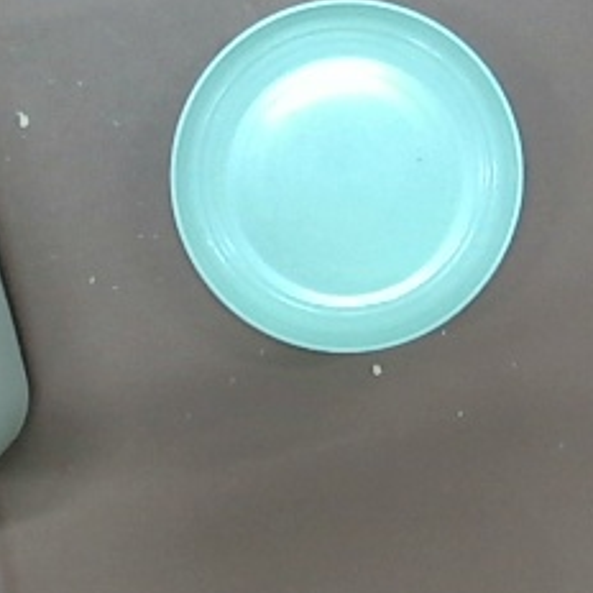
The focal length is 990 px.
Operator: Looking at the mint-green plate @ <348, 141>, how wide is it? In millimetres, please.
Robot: I'd put it at 199 mm.
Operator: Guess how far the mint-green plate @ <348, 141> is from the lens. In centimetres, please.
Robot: The depth is 57.2 cm.
